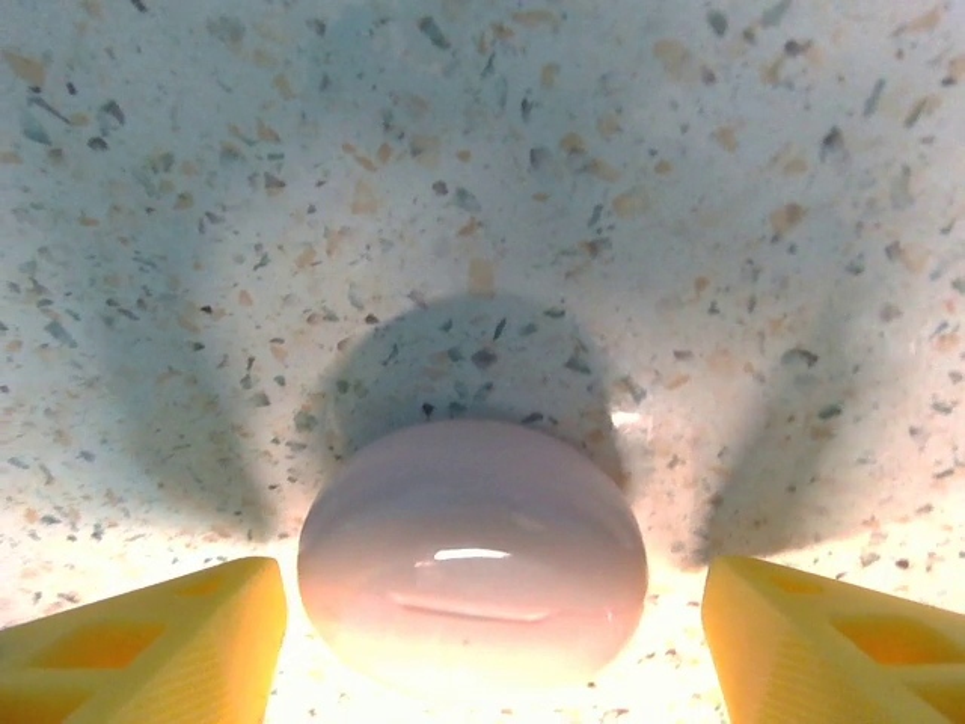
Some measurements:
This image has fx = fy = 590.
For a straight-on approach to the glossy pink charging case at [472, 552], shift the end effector 0 cm left and 2 cm up.
